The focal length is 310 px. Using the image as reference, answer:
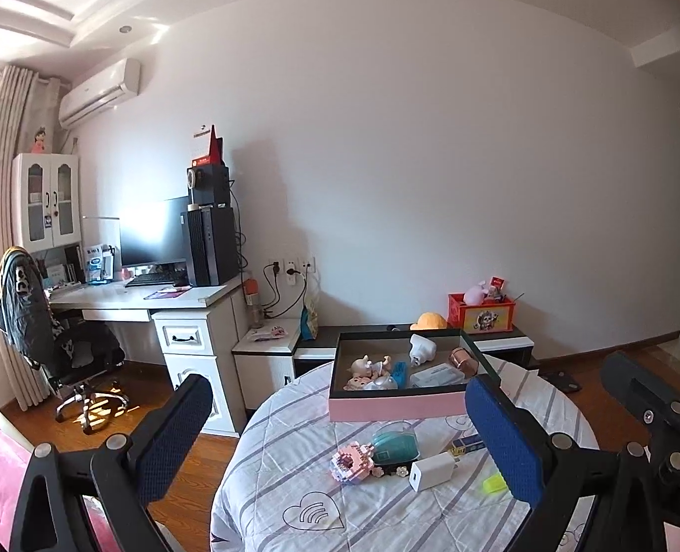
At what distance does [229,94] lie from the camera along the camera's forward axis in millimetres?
1495

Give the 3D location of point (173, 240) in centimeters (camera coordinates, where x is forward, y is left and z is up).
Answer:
(150.3, 91.7, 20.4)

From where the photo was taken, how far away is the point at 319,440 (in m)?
0.40

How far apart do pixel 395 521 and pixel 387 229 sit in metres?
1.45

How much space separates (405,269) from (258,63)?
148.9 cm

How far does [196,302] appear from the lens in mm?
1147

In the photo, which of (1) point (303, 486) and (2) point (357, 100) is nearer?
(1) point (303, 486)

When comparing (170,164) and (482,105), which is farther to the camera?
(170,164)

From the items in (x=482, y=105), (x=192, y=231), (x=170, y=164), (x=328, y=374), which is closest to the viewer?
(x=328, y=374)

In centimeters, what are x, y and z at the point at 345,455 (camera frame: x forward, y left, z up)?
(33.9, -0.7, -22.7)

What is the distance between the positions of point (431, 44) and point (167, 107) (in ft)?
5.48

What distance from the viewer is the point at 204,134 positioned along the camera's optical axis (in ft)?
4.29

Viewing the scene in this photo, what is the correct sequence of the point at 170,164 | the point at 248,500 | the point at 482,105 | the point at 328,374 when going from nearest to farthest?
the point at 248,500
the point at 328,374
the point at 482,105
the point at 170,164

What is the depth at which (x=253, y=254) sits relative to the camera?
5.423 feet

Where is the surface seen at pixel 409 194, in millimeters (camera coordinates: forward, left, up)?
(1550, -368, 434)

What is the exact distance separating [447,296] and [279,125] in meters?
1.32

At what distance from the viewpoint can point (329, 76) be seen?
1452mm

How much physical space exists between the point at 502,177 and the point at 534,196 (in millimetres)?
244

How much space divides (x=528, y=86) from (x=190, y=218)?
81.90 inches

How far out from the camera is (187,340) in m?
1.18

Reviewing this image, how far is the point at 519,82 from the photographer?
1.37 meters

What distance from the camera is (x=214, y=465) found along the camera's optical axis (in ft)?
3.62
